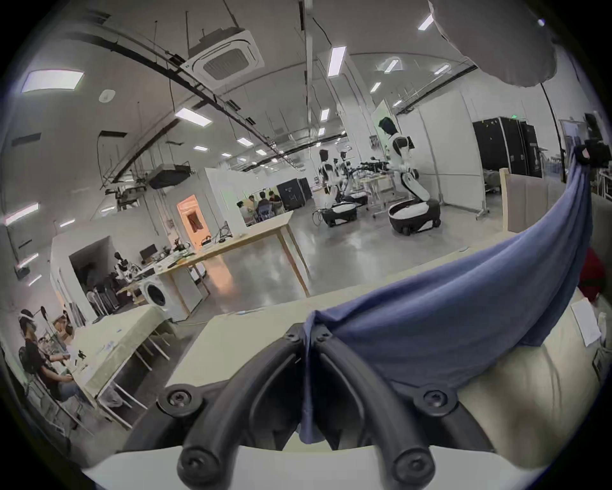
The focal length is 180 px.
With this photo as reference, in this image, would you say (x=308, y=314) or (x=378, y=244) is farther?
(x=378, y=244)

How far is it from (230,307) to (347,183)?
13.419 feet

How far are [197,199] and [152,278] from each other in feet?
17.713

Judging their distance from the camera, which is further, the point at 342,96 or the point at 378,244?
the point at 342,96

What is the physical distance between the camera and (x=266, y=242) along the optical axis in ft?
15.182

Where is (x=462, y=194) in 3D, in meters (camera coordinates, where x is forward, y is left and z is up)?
(2.069, -2.433, 0.805)

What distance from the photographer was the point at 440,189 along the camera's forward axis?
2.550 meters

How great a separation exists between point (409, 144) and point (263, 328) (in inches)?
97.51

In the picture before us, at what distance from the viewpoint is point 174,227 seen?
633.5 centimetres

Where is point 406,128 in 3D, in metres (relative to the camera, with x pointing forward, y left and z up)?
(2.740, -1.995, 2.331)

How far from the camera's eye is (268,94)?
5304 millimetres

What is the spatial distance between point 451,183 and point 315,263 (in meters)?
2.585

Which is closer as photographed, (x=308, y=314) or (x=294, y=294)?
(x=308, y=314)

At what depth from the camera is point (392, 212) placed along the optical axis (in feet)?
7.849

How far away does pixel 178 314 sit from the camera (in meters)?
1.948

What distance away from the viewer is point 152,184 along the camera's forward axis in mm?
4598

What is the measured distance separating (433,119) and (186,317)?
4.757 metres

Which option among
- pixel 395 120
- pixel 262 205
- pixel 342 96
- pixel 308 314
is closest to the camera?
pixel 308 314

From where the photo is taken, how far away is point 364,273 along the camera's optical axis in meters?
1.820

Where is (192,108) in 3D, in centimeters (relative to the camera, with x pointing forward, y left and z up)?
(271.2, 250.0, 301.2)

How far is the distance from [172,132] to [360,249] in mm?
7943

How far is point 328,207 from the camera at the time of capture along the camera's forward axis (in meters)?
3.661

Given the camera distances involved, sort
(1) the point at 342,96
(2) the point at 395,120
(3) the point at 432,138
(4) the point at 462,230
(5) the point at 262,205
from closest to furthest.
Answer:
(4) the point at 462,230 < (3) the point at 432,138 < (2) the point at 395,120 < (1) the point at 342,96 < (5) the point at 262,205
